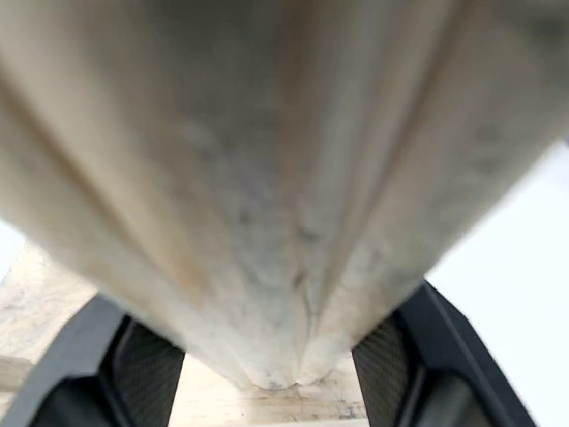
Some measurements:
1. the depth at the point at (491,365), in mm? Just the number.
55
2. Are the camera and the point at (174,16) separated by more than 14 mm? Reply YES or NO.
YES
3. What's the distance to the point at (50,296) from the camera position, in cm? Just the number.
16.8
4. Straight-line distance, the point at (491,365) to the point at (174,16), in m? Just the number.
0.071
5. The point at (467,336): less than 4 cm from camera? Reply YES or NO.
NO
